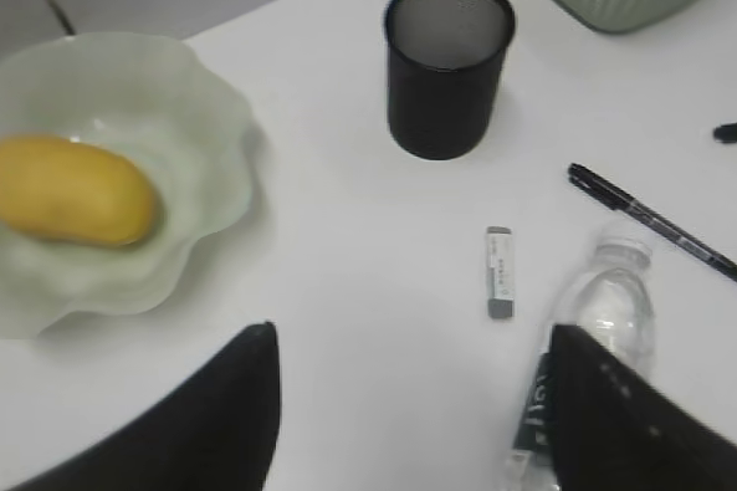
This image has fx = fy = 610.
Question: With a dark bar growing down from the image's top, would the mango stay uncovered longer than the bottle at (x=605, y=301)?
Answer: no

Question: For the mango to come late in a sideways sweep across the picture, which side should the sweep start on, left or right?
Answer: right

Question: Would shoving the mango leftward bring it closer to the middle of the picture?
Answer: no

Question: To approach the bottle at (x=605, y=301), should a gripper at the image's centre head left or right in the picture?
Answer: right

